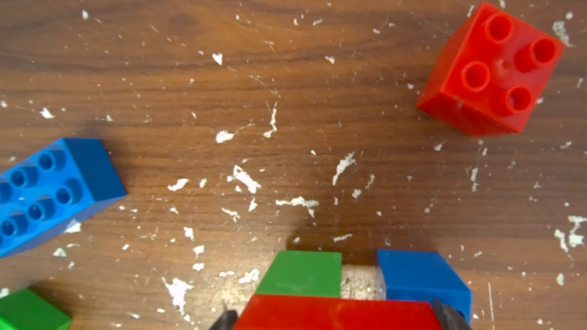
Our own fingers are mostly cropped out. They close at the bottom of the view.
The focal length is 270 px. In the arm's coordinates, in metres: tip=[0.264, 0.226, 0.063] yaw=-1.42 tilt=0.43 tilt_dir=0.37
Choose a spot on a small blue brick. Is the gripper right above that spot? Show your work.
Small blue brick: pixel (418, 276)
Spot straight below the gripper: (330, 327)
Offset right in the image ~ 0.034 m
Offset up in the image ~ 0.009 m
Image right, in the arm's axes = (cos(yaw), sin(yaw)) = (cos(-1.42), sin(-1.42)) = (0.150, -0.989)
Image up, in the arm's axes = (-sin(yaw), cos(yaw)) = (0.989, 0.150)
Move = offset right * image right + offset up * image up = 0.034 * (0.150, -0.989) + 0.009 * (0.989, 0.150) = (0.014, -0.032) m
New position = tip + move = (0.264, 0.226) + (0.014, -0.032) = (0.278, 0.194) m
Distance to move = sqrt(0.014**2 + (-0.032)**2) = 0.035 m
Lined up (within 0.02 m)? 0.035 >= 0.02, so no
